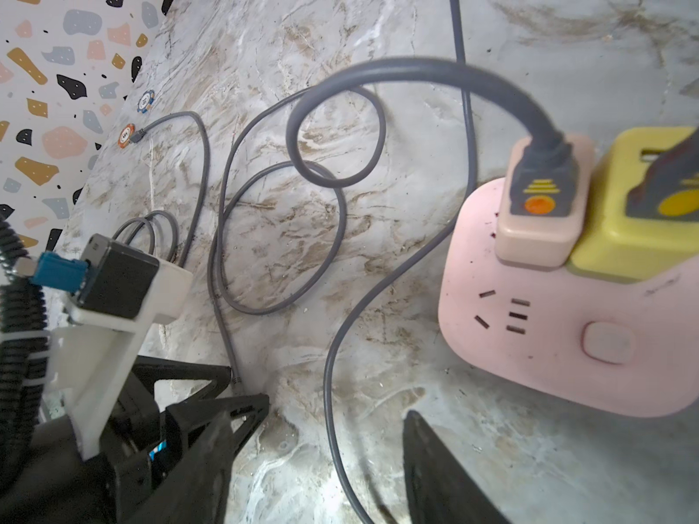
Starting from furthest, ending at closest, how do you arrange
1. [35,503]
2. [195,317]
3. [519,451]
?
[195,317] > [519,451] > [35,503]

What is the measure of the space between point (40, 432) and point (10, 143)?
1.878ft

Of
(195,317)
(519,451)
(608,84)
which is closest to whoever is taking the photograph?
(519,451)

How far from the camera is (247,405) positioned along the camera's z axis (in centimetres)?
18.5

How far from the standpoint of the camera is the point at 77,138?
49.3cm

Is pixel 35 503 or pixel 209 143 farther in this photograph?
pixel 209 143

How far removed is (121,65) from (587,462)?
788mm

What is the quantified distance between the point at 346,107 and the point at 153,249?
26.8cm

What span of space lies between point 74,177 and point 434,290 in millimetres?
676

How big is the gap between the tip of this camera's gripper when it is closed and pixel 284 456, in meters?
0.140

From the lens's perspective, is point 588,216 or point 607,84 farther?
point 607,84

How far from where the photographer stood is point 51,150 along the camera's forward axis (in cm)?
46.8

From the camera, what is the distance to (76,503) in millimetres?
115

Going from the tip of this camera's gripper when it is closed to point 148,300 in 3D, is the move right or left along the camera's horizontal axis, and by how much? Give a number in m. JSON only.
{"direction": "left", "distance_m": 0.088}

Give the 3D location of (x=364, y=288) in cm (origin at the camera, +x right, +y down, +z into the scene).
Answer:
(0.9, 1.8, 21.5)

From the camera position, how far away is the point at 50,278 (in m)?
0.111

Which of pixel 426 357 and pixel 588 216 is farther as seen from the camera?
pixel 426 357

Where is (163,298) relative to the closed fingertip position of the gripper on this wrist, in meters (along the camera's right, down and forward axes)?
(-0.084, -0.033, 0.043)

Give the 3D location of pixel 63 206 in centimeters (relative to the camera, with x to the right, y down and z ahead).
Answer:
(-54.6, -9.8, 50.2)

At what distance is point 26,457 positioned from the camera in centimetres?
11.3

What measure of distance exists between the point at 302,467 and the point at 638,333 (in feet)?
0.631

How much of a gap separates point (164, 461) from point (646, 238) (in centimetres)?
21.9

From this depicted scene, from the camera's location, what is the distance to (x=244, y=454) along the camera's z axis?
0.217m

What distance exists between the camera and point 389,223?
22.1 cm

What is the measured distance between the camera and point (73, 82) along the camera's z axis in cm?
46.6

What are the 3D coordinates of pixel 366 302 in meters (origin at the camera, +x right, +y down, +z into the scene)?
(0.009, 0.024, 0.188)

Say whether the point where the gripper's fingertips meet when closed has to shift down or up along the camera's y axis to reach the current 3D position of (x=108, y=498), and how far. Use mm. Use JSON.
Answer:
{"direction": "down", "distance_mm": 50}
